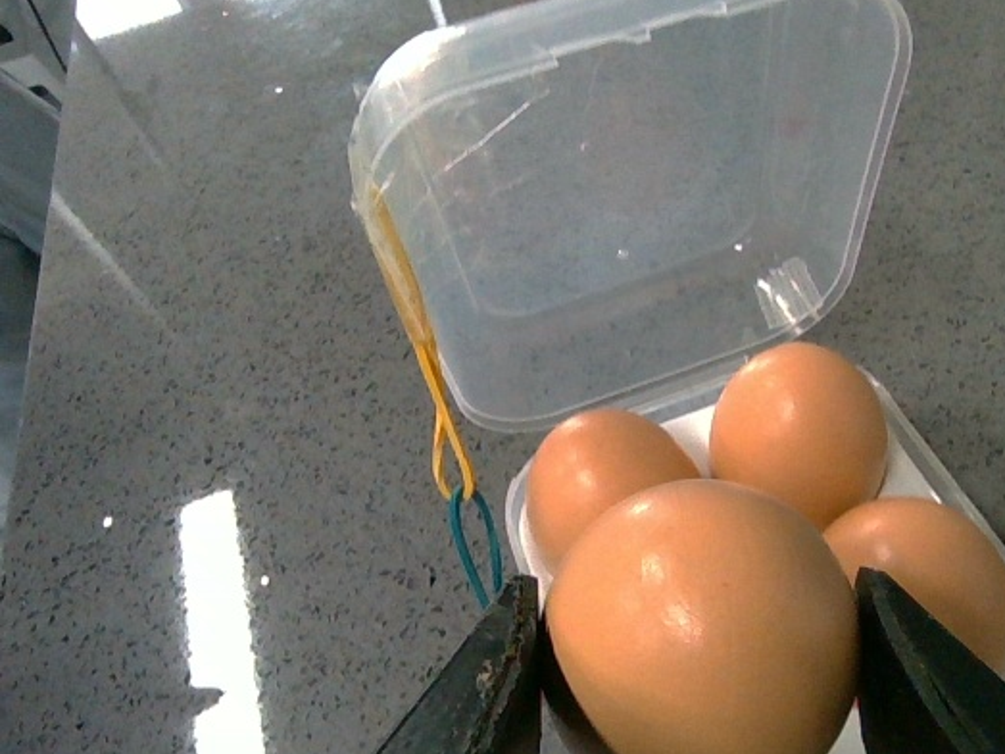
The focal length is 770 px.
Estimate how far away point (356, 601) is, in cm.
21.8
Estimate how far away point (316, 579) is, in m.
0.224
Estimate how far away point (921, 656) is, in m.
0.080
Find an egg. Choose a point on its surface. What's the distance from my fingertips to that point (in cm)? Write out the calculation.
Where the fingertips would meet: at (676, 601), depth ≈ 10.0 cm
Egg: at (702, 622), depth ≈ 8.3 cm
Ahead = object depth - fingertip depth = 8.3 - 10.0 = -1.7 cm
Right of the fingertips ≈ 0.1 cm
Down from the fingertips ≈ -0.2 cm
Distance = √(ahead² + right² + down²) = √((-1.7)² + 0.1² + (-0.2)²) = 1.7 cm
